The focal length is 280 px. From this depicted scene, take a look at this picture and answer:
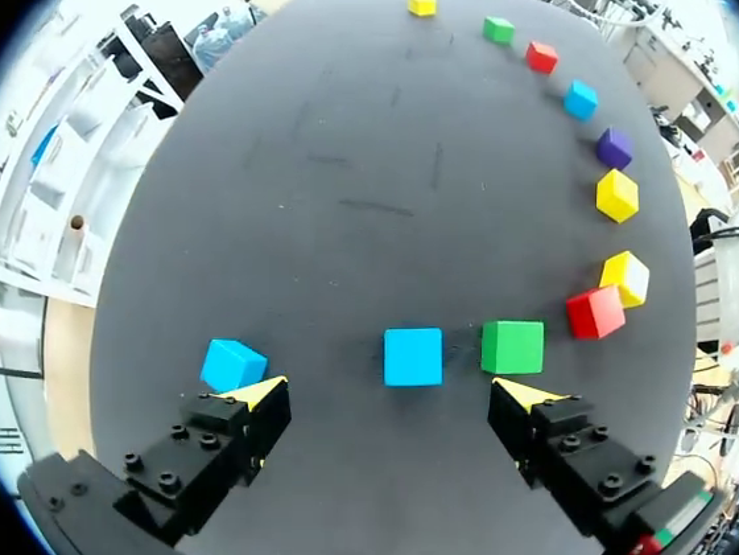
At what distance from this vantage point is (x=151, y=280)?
0.676ft

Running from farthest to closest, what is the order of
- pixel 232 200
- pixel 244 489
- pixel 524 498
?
pixel 232 200, pixel 244 489, pixel 524 498

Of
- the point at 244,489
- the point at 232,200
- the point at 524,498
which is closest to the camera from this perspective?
the point at 524,498

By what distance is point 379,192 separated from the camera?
19.9cm

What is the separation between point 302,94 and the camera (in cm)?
23.8

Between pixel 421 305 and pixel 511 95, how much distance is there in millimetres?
237

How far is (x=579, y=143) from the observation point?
0.19 m

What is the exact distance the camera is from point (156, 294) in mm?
202

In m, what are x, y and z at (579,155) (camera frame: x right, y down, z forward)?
(0.199, -0.119, 0.190)

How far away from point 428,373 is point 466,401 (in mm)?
49

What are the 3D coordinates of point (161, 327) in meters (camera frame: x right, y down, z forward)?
(-0.186, 0.043, 0.193)

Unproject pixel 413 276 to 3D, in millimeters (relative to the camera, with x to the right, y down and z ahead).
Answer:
(29, 0, 181)

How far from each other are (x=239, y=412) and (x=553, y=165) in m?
0.27

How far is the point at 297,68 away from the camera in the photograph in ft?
0.83

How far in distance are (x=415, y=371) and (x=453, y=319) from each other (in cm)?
5.1

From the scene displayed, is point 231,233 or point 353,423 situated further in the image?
point 231,233

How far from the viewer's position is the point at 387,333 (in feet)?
0.47

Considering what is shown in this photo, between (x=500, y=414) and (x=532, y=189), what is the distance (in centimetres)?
18.0

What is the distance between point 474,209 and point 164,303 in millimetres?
270

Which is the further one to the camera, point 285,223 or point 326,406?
point 285,223

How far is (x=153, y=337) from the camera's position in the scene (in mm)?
192

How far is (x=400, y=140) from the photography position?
0.21 metres

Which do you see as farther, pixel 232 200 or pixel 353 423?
pixel 232 200
